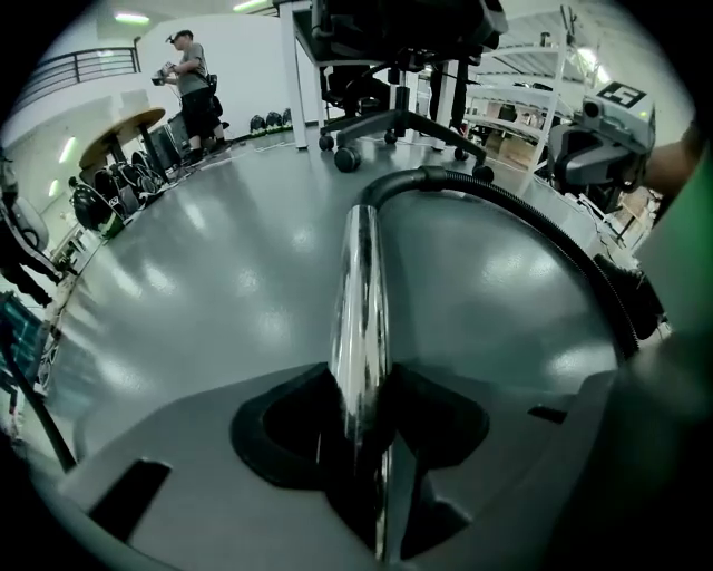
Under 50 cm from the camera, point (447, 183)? yep
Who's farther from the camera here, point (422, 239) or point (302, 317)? point (422, 239)
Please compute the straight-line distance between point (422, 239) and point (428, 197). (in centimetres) 13.9
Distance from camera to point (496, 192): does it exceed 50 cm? nope
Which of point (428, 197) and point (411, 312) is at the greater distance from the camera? point (428, 197)
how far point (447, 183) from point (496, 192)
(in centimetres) 11.3
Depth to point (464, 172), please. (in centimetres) 44.2
